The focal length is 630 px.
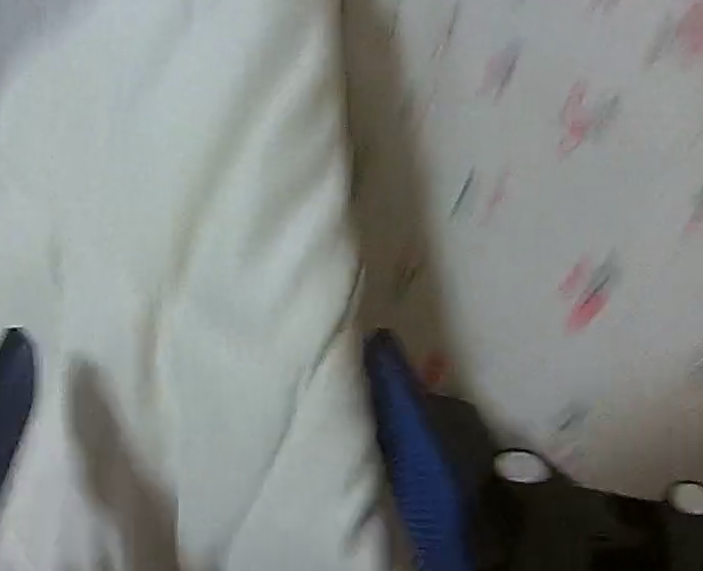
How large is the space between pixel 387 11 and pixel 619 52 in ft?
0.314

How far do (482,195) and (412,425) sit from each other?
0.263ft

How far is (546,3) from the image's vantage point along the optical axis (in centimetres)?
15.8

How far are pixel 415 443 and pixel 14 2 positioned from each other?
752mm

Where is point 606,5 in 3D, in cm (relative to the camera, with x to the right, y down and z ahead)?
(7.0, -6.7, 14.2)

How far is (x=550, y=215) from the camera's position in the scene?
143 millimetres

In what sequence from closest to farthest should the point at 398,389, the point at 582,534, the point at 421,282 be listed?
the point at 582,534 < the point at 398,389 < the point at 421,282

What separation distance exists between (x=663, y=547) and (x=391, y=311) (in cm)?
10.6

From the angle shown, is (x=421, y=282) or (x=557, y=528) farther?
(x=421, y=282)

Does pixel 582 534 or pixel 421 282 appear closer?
pixel 582 534

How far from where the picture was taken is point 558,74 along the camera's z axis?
0.151 meters

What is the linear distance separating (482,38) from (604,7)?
0.042 m

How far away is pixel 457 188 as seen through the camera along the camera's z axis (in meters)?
0.166

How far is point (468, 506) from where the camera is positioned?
0.078m

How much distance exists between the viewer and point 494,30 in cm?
17.1

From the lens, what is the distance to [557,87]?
0.493ft

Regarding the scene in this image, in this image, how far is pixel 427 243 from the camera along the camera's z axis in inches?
6.53

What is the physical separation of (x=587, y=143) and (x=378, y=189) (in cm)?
6.5

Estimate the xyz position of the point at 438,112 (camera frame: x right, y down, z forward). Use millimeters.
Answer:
(26, -49, 178)

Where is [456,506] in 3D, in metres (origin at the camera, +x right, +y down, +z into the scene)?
(0.015, 0.029, 0.079)

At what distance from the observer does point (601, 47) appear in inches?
5.58

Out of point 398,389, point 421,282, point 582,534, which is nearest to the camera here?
point 582,534
